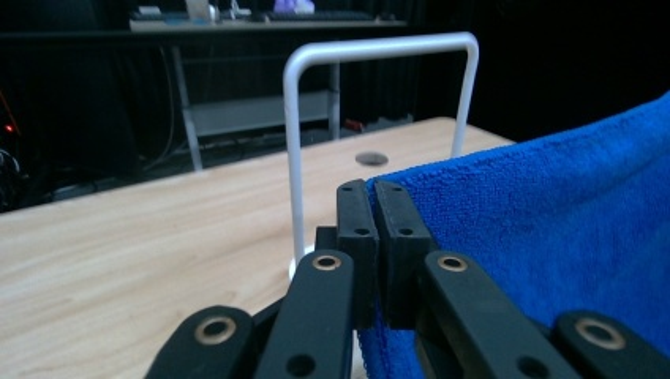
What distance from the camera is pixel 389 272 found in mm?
77

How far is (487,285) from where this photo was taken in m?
0.063

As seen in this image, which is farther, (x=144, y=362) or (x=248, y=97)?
(x=248, y=97)

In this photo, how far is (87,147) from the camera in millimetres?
1472

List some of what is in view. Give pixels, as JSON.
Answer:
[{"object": "upright hoop", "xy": [380, 49]}]

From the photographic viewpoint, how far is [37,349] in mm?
241

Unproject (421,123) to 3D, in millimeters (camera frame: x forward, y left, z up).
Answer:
(653, -163, 126)

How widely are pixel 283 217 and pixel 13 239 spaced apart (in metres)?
0.268

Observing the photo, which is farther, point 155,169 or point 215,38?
point 155,169

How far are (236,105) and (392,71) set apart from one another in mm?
1347

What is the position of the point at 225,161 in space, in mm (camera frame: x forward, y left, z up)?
(1918, 616, 157)

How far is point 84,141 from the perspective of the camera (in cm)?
146.2

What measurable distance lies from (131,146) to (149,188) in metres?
1.130

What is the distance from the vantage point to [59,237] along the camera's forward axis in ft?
1.129

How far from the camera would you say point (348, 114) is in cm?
248.3

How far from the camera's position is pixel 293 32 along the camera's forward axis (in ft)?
3.459

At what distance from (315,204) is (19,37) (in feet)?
2.789

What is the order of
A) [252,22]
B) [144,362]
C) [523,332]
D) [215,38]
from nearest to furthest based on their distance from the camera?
[523,332]
[144,362]
[215,38]
[252,22]
